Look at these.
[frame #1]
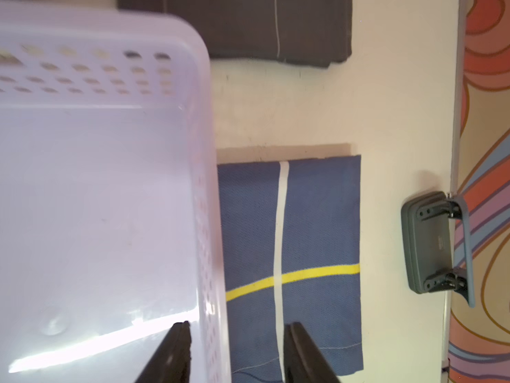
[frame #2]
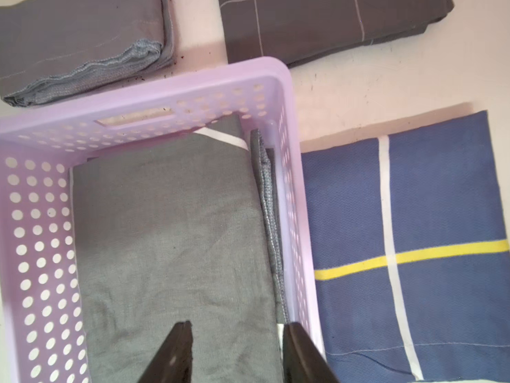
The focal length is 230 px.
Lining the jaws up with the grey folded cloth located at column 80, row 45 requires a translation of 18 centimeters to the left and 12 centimeters up.
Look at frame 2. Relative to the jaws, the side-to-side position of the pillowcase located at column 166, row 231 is 8 centimeters to the left.
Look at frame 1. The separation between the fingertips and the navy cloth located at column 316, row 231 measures 14 centimeters.
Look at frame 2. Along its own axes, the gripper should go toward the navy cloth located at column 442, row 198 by 17 centimeters to the right and 0 centimeters up.
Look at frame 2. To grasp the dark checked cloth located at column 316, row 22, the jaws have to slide right.
